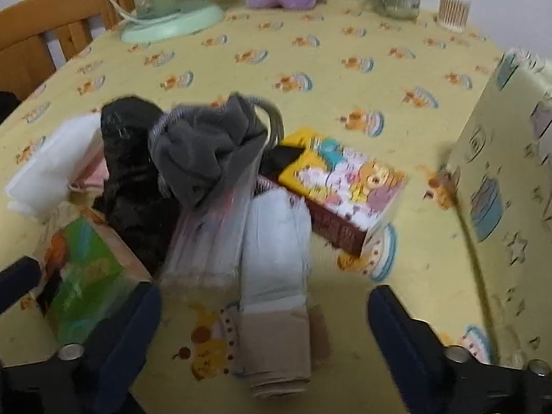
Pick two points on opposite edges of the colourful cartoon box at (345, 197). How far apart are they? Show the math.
Real span ≈ 6.0 cm
Opposite edges: (284, 168), (389, 219)
Apparent span = √((389 − 284)² + (219 − 168)²) = 117 px
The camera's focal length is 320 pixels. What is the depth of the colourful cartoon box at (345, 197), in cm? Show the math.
Depth = focal length × real span / apparent span = 320 × 6.0 / 117 = 16.4 cm
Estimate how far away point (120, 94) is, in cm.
28.9
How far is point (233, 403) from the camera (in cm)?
11.1
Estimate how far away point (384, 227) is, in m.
0.160
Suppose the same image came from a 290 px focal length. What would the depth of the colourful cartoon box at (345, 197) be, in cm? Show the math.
Depth = focal length × real span / apparent span = 290 × 6.0 / 117 = 14.9 cm
